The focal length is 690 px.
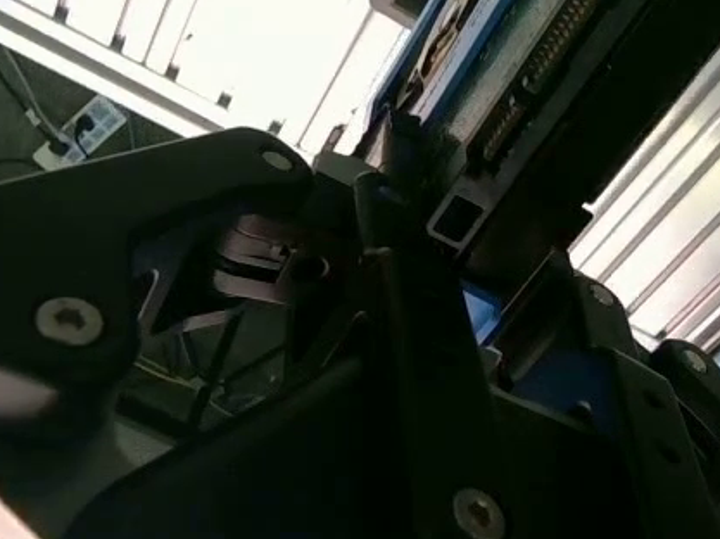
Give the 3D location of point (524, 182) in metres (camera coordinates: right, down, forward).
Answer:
(0.029, -0.016, 0.120)

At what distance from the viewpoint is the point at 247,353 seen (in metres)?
1.600

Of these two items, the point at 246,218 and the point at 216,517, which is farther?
the point at 246,218

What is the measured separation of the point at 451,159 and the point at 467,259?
0.063 feet

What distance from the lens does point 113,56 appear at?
0.478 m

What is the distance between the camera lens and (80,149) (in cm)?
147.3

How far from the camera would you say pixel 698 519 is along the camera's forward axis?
0.077 metres

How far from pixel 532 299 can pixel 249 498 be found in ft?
0.253

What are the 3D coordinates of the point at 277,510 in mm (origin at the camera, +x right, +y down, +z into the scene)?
(-8, 22, 66)

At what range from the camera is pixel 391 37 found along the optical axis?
1.474 ft

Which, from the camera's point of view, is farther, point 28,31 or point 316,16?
point 28,31

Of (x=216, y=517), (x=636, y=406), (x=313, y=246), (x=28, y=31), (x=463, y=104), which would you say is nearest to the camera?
(x=216, y=517)

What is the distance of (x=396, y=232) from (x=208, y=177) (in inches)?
1.15

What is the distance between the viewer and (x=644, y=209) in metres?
0.500

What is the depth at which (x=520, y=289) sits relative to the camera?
0.131 metres

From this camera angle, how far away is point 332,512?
6.8cm

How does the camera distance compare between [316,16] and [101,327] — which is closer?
[101,327]

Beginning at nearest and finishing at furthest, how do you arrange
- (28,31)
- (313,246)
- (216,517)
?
(216,517) → (313,246) → (28,31)

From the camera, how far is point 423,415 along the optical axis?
0.074 metres

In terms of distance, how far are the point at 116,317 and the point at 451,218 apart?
0.216 ft

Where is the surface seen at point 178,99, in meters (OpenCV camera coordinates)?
(-0.128, -0.121, 0.491)
